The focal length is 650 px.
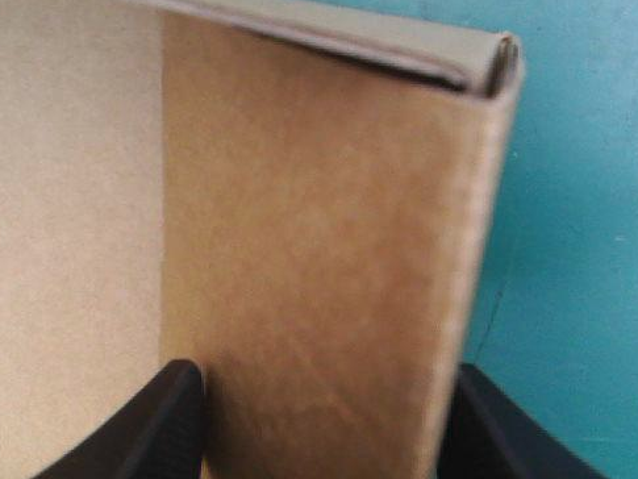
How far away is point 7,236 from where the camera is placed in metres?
0.176

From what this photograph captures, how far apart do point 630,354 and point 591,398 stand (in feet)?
0.050

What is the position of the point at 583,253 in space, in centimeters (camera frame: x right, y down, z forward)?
(6.3, 0.3, 15.6)

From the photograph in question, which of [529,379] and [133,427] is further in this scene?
[529,379]

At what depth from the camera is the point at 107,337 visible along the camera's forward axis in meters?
0.178

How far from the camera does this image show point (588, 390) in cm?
16.6

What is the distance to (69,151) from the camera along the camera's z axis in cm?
16.5

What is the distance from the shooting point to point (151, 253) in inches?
6.59

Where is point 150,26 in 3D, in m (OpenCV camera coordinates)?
(-0.039, -0.050, 0.152)

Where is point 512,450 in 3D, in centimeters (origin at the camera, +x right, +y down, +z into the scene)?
(2.6, 2.8, 8.8)

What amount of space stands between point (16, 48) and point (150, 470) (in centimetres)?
11.9

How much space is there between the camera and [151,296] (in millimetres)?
171

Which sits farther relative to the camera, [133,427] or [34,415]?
[34,415]

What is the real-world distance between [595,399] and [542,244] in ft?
0.142

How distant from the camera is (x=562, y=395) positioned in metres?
0.168

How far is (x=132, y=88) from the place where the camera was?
15.6 centimetres

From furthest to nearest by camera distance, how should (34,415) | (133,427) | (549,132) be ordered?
1. (34,415)
2. (549,132)
3. (133,427)

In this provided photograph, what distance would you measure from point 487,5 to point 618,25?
0.028 m

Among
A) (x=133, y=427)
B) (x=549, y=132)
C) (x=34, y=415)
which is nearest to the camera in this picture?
(x=133, y=427)

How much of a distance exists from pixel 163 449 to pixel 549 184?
106 millimetres

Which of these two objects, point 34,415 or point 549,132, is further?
point 34,415

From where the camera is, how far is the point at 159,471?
3.62 inches

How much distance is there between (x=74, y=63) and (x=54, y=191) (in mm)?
33
